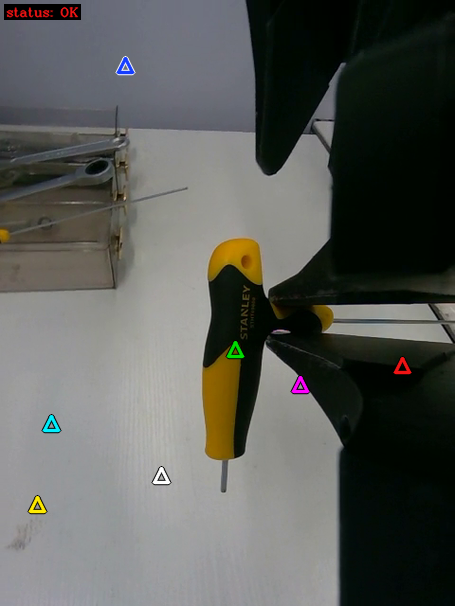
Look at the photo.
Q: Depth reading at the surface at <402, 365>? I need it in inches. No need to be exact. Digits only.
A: 3
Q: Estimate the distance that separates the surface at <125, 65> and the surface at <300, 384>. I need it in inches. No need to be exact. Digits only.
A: 24
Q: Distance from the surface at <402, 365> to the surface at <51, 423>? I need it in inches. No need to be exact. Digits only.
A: 12
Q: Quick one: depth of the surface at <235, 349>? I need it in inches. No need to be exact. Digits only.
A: 5
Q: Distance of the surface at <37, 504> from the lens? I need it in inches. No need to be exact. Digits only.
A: 11
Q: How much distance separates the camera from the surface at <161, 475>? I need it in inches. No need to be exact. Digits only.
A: 12
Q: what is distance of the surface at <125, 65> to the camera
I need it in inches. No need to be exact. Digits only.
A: 24
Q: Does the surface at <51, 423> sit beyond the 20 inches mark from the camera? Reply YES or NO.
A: NO
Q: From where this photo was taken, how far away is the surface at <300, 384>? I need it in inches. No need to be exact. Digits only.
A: 14
